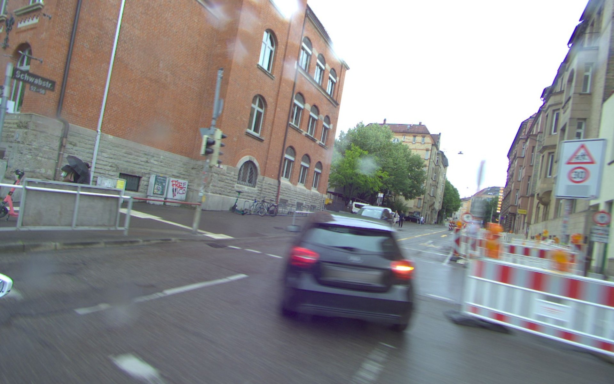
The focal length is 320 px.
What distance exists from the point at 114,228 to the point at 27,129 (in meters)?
7.97

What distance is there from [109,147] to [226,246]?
9136 mm

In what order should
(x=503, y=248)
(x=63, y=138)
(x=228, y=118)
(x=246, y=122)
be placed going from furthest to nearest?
(x=246, y=122)
(x=228, y=118)
(x=63, y=138)
(x=503, y=248)

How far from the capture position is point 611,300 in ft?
13.4

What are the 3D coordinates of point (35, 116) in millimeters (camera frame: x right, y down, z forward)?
(-10212, -3049, 11817)

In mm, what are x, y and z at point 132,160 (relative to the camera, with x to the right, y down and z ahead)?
(-8527, -1866, 15301)

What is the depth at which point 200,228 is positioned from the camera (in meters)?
11.5

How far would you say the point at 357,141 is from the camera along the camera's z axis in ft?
150

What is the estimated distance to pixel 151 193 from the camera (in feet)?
52.3

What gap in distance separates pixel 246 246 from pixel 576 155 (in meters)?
11.6

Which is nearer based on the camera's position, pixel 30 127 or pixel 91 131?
pixel 30 127

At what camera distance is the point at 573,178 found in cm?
1095

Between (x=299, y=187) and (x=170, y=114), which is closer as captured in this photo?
(x=170, y=114)

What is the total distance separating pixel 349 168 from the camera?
3909 cm

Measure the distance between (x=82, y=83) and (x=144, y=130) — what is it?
10.3ft

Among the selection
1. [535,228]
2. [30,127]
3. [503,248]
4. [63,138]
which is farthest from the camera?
[535,228]

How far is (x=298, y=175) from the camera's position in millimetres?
26012

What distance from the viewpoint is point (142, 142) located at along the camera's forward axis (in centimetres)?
1572

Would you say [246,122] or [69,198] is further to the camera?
[246,122]

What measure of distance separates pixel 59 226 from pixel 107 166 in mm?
9000

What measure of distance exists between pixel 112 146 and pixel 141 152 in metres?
1.41

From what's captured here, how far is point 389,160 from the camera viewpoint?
4570cm

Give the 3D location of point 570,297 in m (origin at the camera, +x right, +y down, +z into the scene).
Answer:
(3.57, 1.27, 4.30)
